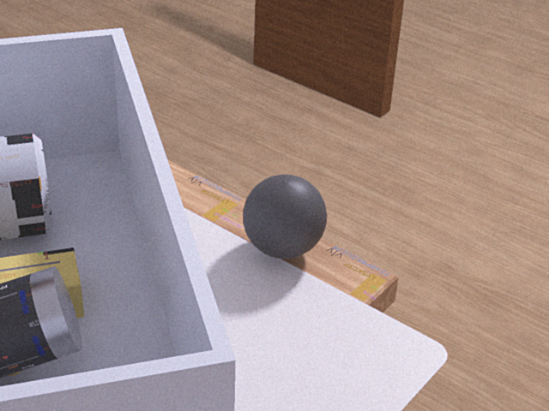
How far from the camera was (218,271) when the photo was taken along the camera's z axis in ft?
2.515

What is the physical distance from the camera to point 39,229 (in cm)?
76.0

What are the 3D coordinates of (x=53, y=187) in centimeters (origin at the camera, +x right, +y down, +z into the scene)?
(-19.0, -1.5, 84.1)

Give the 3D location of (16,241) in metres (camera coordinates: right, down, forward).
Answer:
(-0.206, 0.028, 0.782)

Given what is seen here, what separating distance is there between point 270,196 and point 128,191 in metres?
0.157

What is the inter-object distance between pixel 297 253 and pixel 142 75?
1.815 m

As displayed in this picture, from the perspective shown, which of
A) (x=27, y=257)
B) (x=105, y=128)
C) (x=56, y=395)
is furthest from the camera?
(x=105, y=128)

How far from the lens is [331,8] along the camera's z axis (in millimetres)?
2313

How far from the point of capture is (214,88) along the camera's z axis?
96.91 inches

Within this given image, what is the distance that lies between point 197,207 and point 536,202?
56.62 inches

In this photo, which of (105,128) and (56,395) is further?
(105,128)

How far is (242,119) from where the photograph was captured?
234.9cm

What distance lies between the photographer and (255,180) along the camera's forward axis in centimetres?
214.9

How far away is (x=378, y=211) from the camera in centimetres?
207.6

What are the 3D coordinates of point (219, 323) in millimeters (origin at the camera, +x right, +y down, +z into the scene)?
(-31, 66, 548)

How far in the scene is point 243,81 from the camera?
8.185 ft

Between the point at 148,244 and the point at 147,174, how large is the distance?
78mm

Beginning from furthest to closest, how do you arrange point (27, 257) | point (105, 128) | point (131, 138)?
1. point (105, 128)
2. point (131, 138)
3. point (27, 257)

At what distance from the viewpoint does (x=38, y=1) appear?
2.822 meters

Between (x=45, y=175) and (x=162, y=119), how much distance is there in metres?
1.605

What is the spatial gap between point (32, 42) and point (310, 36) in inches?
64.58

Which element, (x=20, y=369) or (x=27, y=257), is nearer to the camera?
(x=20, y=369)

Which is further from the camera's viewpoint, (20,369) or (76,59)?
(76,59)
